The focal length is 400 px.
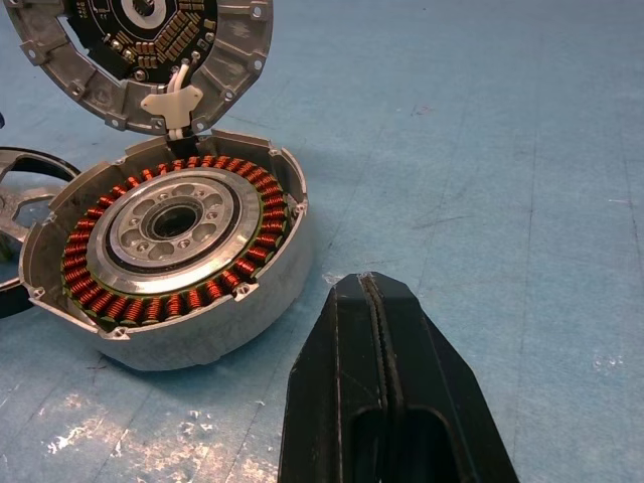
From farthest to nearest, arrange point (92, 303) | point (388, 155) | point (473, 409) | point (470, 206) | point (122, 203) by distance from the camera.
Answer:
1. point (388, 155)
2. point (470, 206)
3. point (122, 203)
4. point (92, 303)
5. point (473, 409)

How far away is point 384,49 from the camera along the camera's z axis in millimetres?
269

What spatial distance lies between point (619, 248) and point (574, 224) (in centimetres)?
1.7

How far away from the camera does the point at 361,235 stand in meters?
0.165

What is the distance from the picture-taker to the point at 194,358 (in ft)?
0.389

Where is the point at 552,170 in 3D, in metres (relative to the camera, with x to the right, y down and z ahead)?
(0.107, -0.032, 0.179)

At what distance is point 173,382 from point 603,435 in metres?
0.129

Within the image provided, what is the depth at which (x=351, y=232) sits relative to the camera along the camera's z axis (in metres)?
0.167

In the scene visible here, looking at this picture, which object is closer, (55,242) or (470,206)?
(55,242)

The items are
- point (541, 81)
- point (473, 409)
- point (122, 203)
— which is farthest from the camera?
point (541, 81)

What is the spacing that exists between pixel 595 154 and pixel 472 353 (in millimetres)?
123

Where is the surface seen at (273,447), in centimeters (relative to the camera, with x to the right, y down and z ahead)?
(-1.3, 6.0, 11.6)

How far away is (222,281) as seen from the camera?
122 millimetres

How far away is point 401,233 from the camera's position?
163 millimetres

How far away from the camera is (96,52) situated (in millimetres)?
152

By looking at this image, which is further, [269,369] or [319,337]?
[269,369]

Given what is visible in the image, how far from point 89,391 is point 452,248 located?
0.140 metres

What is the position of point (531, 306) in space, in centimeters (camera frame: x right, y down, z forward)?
(7.4, 2.2, 13.7)

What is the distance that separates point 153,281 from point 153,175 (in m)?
0.058

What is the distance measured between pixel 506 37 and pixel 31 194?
11.59 inches

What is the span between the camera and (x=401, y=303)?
0.262ft

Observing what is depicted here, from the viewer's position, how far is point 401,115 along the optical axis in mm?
217
